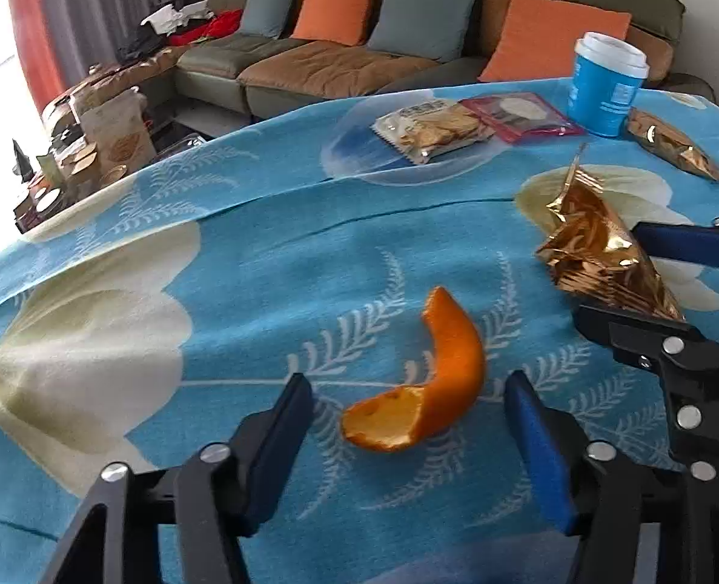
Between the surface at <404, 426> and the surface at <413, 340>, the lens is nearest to the surface at <404, 426>.
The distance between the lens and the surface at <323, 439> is 118 mm.
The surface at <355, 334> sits 141 mm from the camera.
